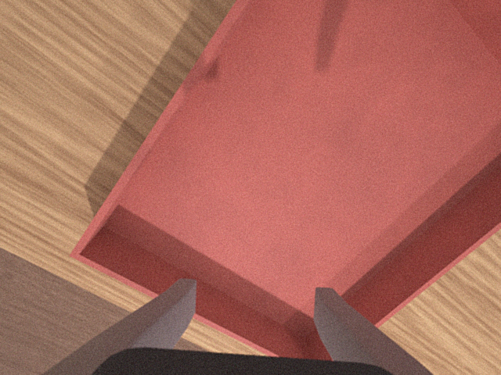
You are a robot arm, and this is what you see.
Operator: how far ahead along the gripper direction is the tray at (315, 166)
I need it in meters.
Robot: Estimated 0.098 m.
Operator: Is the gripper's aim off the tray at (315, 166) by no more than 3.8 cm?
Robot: no
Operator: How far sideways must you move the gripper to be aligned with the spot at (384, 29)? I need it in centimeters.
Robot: Something like 9.1 cm to the right.
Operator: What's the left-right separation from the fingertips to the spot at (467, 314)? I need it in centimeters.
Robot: 24.1 cm to the right or so.
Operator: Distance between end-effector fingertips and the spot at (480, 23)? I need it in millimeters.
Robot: Around 237 mm to the spot at (480, 23).
